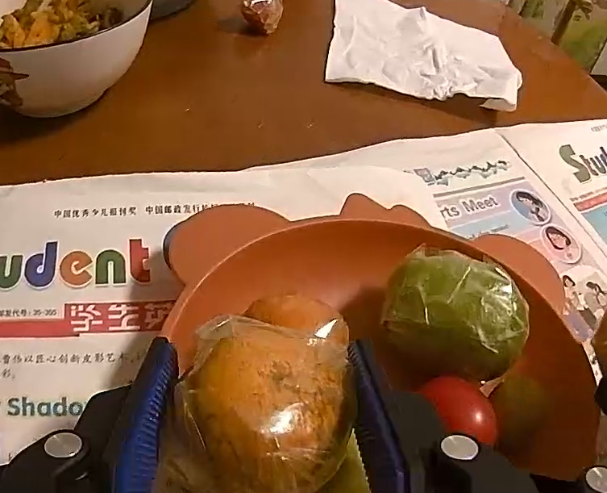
Which of these is closer to the viewer: point 212,489 or point 595,12? Answer in a sentence.
=> Point 212,489 is nearer the lens.
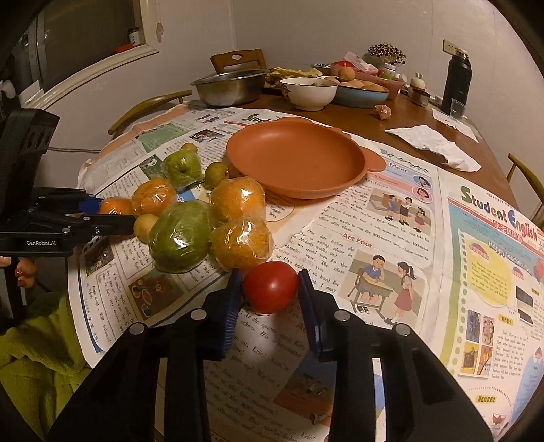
Which of these is closer to the viewer: point 380,142 or point 247,371? Answer in a sentence.
=> Point 247,371 is nearer the lens.
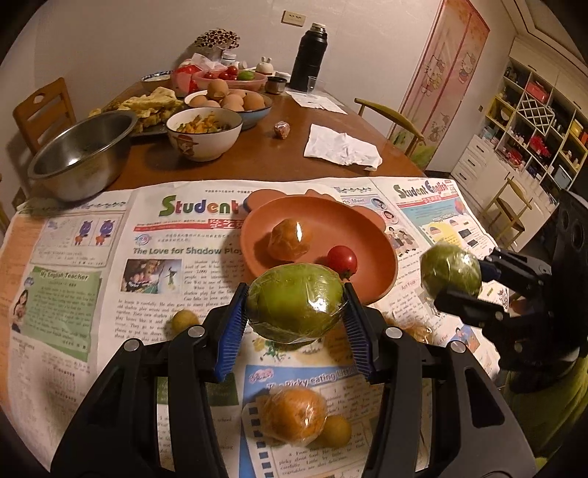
Which of these is closer to the viewer: point 371,420 or point 271,289? Answer in a sentence.
=> Point 271,289 is nearer the lens.
